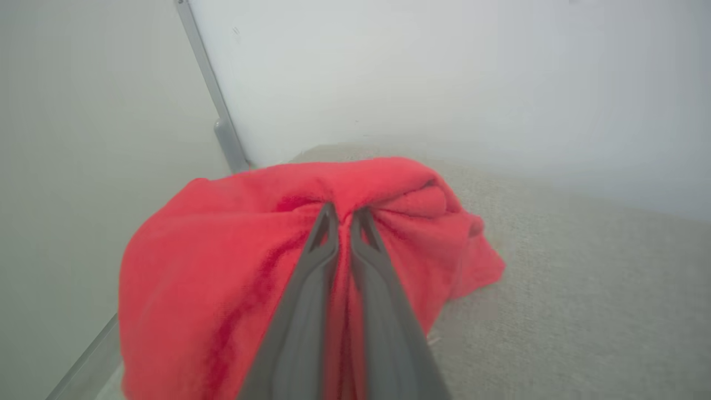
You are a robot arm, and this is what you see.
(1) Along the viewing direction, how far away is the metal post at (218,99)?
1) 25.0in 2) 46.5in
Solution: 1)
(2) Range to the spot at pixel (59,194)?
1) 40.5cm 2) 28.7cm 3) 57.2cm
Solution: 1)
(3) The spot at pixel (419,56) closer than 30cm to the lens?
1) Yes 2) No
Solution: 2)
